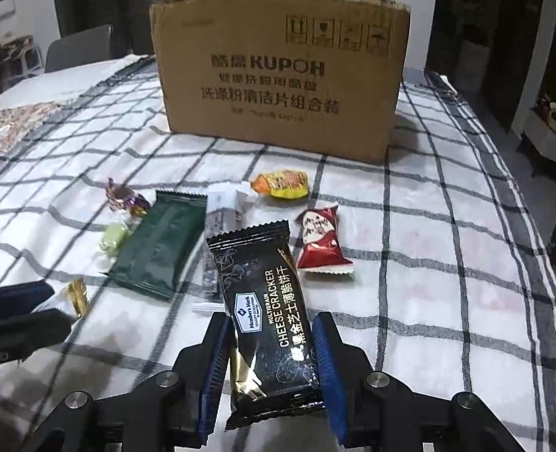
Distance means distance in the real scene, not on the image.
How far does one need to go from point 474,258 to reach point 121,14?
6.805 feet

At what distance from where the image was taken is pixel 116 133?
343 millimetres

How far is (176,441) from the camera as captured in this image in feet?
0.202

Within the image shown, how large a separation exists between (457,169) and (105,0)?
6.870 ft

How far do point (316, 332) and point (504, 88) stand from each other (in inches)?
125.92

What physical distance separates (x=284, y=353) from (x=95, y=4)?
7.296 ft

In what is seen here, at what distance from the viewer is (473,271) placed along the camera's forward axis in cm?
19.3

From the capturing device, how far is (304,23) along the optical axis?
0.674ft

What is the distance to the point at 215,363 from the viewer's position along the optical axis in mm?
86

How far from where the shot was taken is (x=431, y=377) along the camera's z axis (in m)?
0.141

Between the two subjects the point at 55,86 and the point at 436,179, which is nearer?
the point at 436,179

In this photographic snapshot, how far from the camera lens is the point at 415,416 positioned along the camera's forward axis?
61 millimetres

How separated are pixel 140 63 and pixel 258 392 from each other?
76.7 centimetres

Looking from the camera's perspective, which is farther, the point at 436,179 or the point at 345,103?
the point at 436,179

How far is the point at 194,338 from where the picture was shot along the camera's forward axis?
16.1cm

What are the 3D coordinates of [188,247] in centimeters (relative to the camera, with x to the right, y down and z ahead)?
(-6.0, 1.4, 20.1)

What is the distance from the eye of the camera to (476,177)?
0.909ft

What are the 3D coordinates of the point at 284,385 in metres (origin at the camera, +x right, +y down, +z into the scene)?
(0.003, 0.057, 0.102)

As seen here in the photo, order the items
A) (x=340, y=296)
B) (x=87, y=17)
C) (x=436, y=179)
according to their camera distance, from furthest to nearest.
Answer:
(x=87, y=17), (x=436, y=179), (x=340, y=296)

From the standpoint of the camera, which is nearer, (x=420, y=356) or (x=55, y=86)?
(x=420, y=356)

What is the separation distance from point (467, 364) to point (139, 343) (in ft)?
0.628

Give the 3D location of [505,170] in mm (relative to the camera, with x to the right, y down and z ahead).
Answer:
(262, -66, 285)

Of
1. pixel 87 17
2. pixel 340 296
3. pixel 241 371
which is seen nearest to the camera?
pixel 241 371
